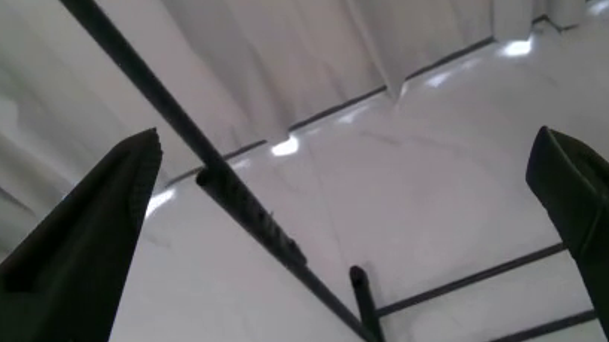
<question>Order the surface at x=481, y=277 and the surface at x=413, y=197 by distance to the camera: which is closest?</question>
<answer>The surface at x=481, y=277.</answer>
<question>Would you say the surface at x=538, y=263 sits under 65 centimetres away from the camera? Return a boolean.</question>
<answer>False</answer>
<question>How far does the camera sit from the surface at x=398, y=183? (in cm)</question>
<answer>134 centimetres.</answer>
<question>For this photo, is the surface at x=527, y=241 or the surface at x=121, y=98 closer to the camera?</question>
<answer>The surface at x=527, y=241.</answer>
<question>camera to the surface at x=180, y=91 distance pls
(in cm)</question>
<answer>137 centimetres.</answer>
